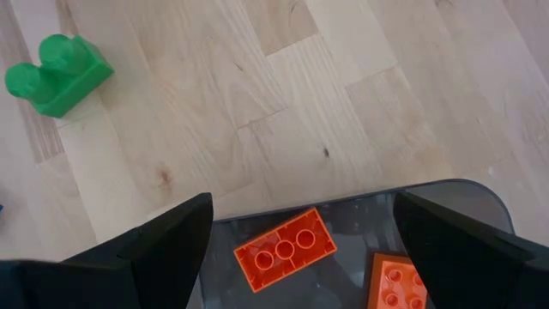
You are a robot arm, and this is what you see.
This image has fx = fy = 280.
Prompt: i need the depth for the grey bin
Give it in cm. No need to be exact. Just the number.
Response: 20

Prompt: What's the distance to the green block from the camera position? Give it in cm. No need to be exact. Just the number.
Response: 21

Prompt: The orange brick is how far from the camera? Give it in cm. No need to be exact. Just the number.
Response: 19

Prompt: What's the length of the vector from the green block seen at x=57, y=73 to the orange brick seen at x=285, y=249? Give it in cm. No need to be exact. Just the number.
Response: 21

